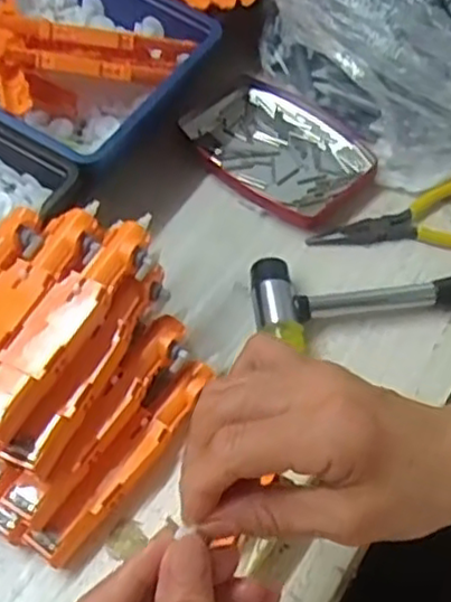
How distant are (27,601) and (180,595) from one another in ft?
0.413

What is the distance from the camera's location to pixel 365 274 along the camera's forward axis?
0.429m

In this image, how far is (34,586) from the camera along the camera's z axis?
346mm

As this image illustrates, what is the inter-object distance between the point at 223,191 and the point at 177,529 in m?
0.258

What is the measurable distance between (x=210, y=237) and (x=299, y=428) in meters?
0.235

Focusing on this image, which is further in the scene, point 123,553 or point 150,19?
point 150,19

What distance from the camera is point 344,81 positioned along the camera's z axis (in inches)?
18.51

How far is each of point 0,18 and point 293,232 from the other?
216 mm

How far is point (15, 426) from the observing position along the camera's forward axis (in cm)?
31.6

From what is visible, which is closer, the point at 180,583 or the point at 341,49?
the point at 180,583

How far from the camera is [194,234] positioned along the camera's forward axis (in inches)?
18.02

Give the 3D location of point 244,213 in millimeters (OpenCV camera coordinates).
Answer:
(13, -55, 465)

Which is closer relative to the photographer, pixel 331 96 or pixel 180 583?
pixel 180 583

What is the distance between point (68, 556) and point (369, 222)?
0.833ft

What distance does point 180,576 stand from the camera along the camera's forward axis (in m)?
0.251

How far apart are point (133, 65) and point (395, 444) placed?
1.017 ft

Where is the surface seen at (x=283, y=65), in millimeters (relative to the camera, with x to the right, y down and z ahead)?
(41, -161, 509)

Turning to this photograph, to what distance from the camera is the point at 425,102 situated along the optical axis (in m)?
0.441

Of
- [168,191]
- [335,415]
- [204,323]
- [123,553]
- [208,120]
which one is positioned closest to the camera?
[335,415]

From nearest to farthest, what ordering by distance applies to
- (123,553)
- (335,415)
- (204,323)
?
(335,415) → (123,553) → (204,323)

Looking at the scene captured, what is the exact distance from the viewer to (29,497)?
1.099 feet

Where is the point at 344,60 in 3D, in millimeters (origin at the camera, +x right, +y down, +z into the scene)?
(73, -146, 451)

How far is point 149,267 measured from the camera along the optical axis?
1.194 feet
